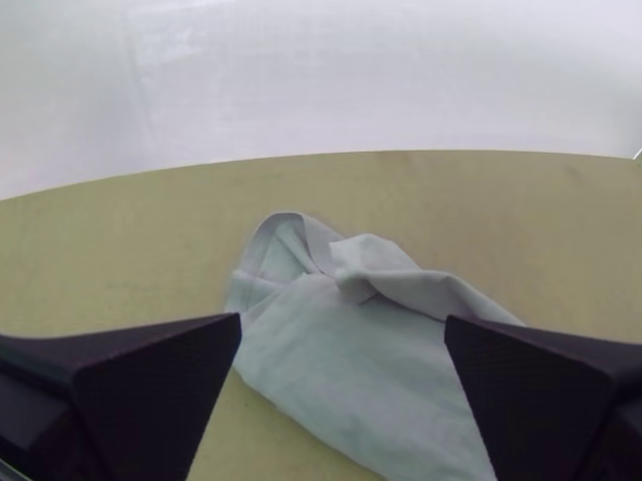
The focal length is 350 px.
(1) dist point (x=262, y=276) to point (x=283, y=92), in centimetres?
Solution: roughly 27.1 centimetres
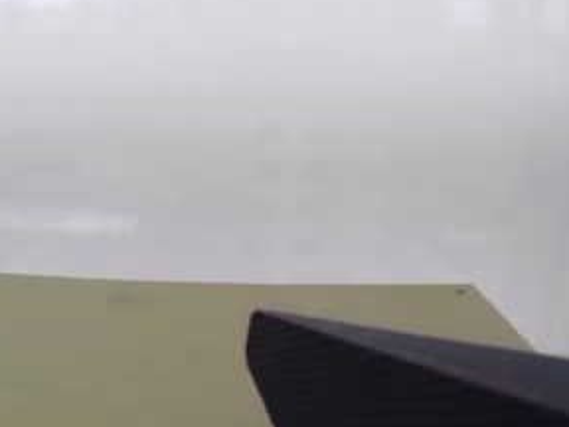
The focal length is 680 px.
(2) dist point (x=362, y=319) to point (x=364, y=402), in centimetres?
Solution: roughly 44.4 centimetres
